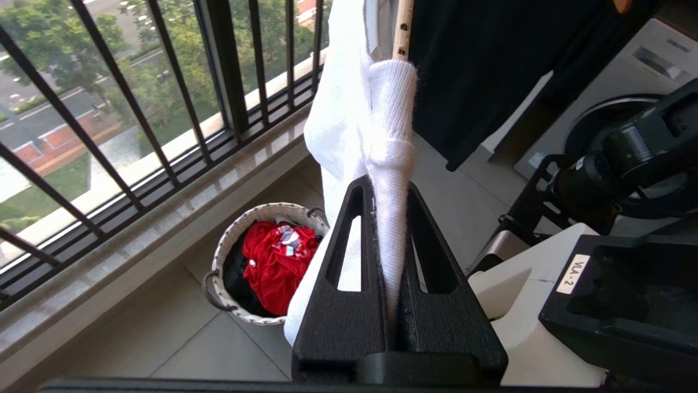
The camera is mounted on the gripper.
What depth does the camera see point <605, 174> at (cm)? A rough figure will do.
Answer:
49 cm
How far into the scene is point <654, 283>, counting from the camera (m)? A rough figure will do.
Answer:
0.25 m
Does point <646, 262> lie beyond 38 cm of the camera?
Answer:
nope
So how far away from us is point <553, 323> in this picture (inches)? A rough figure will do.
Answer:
9 in
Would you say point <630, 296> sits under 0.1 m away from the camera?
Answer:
nope
